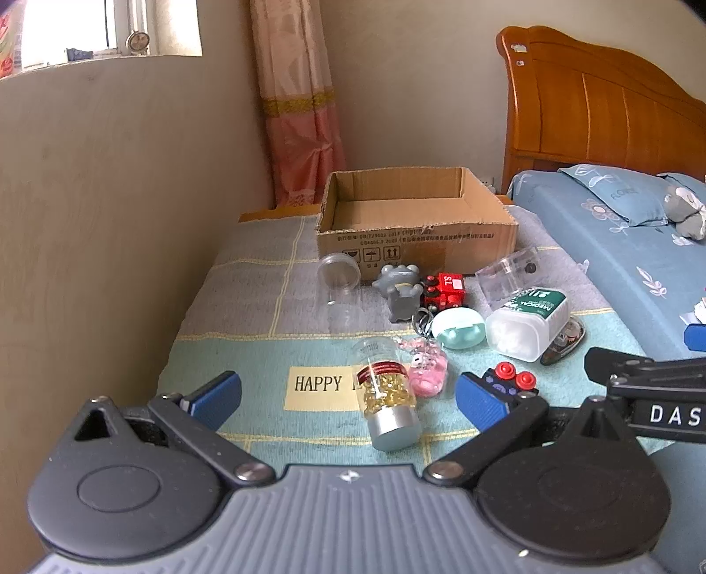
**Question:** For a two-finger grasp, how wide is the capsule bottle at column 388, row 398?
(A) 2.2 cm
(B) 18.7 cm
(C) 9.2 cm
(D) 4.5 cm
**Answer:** (D) 4.5 cm

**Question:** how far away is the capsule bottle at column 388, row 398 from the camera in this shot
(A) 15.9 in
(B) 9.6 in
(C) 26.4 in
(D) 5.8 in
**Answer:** (B) 9.6 in

